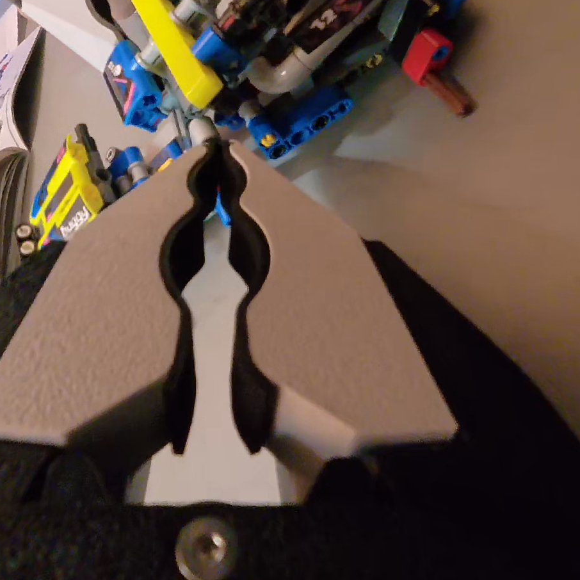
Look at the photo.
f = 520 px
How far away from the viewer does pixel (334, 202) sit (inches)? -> 7 inches.
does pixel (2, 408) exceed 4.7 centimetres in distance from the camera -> Yep.
